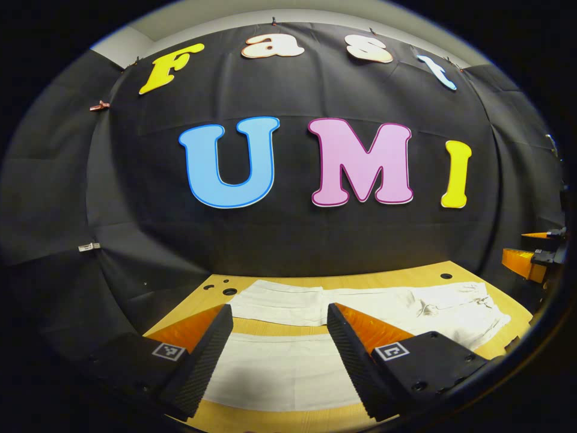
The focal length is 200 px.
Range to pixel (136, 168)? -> About 58.2 centimetres.
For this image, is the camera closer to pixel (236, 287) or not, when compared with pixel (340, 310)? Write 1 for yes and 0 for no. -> 0
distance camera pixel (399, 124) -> About 50.5 centimetres.
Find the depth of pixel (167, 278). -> About 69.1 centimetres.
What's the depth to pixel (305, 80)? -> About 49.5 centimetres.
